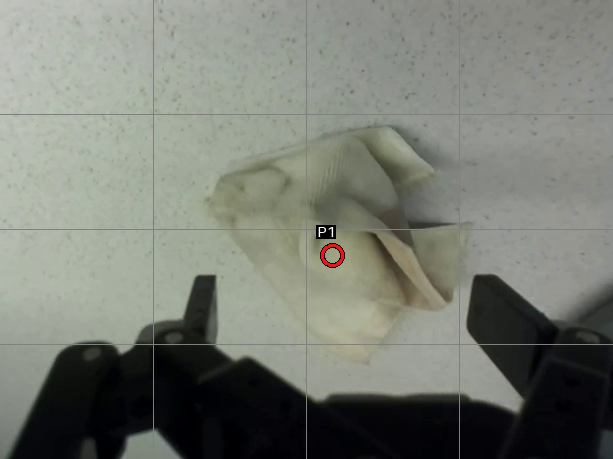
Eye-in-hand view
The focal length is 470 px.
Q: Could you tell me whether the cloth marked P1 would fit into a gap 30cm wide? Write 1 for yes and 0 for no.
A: 1
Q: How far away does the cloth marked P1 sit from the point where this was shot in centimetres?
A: It's about 28.3cm away.
